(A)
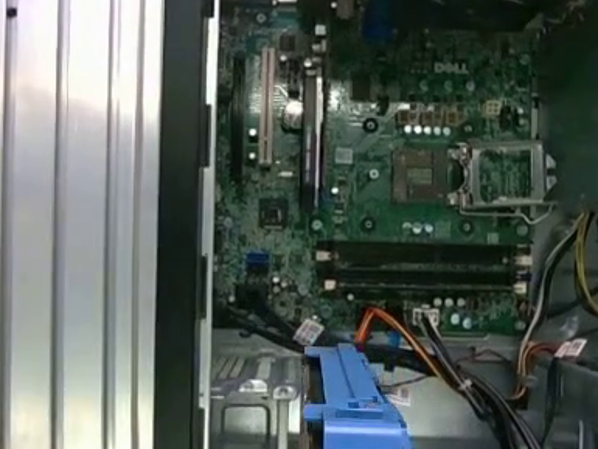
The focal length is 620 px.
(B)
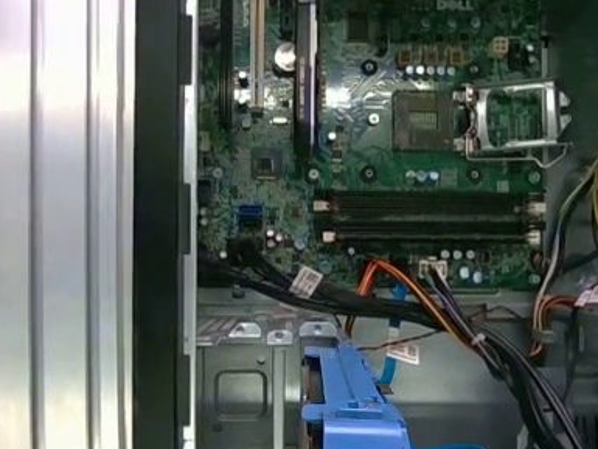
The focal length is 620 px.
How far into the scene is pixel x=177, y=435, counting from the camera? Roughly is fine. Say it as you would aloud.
twenty-seven centimetres
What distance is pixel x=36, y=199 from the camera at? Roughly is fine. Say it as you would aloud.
forty-five centimetres
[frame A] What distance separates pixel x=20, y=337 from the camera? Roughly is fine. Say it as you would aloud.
forty-seven centimetres
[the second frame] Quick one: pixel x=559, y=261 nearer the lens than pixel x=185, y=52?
no
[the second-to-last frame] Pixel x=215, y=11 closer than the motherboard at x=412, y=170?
yes
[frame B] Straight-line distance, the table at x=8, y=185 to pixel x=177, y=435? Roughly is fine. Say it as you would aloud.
twenty-seven centimetres
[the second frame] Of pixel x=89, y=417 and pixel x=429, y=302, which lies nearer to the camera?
pixel x=429, y=302
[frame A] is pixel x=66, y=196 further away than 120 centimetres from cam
no
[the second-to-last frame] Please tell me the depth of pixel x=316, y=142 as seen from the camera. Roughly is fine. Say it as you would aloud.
forty-five centimetres
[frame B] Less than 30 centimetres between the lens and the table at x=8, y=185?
no
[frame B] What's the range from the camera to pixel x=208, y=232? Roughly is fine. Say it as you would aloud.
forty-three centimetres
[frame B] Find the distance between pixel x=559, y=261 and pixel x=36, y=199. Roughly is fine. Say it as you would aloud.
thirty-eight centimetres
